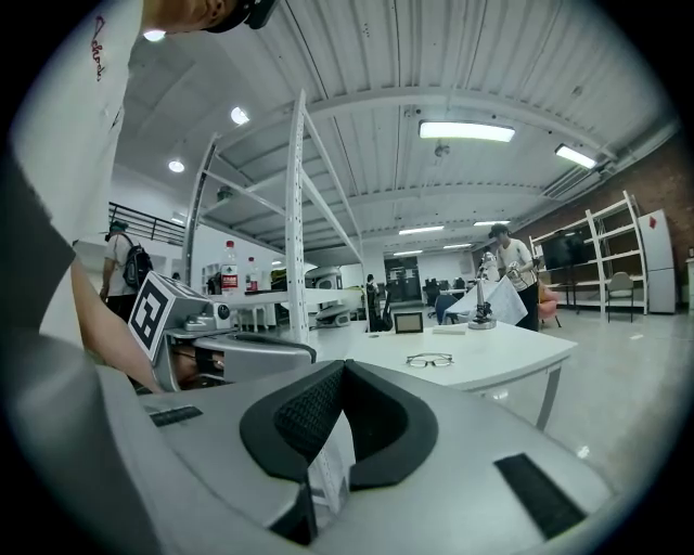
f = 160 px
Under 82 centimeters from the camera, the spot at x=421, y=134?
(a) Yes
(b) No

(b)

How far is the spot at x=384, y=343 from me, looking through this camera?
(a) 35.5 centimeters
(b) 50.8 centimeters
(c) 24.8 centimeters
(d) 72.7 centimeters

(d)

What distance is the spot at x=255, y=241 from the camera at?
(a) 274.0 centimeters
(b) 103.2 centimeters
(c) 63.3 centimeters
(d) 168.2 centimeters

(b)

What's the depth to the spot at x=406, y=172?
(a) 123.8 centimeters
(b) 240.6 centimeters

(b)

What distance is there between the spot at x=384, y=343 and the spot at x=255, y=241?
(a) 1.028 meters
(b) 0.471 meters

(a)

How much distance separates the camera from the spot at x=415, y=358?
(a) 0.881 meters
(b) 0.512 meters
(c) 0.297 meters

(b)

